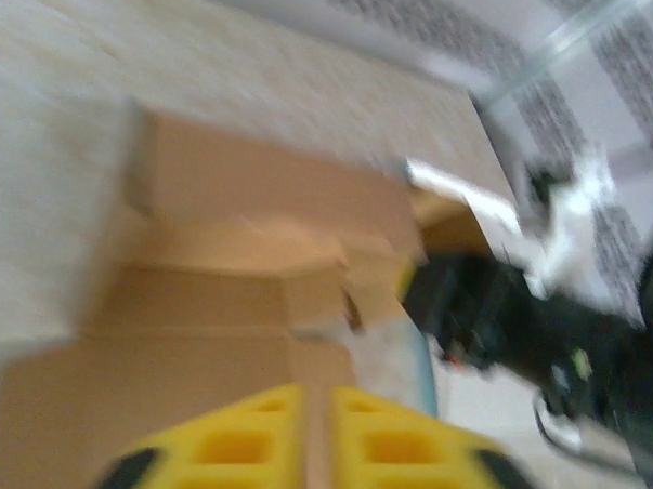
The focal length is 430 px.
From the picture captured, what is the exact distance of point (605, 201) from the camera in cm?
65.8

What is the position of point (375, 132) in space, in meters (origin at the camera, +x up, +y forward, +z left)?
(0.139, 0.533, -0.060)

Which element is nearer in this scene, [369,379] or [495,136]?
[369,379]

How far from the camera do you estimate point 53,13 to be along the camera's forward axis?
33.6 centimetres

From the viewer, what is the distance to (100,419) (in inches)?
9.42

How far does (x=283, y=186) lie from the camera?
0.614ft

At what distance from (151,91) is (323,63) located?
0.245m

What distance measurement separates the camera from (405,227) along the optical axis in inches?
9.01

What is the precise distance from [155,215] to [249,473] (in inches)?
4.42

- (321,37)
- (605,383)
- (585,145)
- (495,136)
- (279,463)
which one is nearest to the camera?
(279,463)

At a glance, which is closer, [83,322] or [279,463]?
[279,463]

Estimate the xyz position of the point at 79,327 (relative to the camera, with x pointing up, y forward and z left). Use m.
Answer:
(-0.051, 0.253, 0.151)

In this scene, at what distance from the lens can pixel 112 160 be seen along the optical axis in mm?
312

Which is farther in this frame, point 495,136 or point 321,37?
point 495,136

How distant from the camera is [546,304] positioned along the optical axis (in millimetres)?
229

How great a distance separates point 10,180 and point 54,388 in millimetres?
136

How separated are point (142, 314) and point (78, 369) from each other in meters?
0.050

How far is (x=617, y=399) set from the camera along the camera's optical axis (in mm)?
194

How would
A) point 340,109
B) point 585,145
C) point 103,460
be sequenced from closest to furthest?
point 103,460, point 340,109, point 585,145

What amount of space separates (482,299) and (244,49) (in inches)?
14.53

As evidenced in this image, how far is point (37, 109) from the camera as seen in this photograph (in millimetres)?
295

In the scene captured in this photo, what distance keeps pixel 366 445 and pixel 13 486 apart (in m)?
0.231

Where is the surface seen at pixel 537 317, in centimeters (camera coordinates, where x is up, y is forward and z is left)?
(-3.9, 22.7, -11.2)
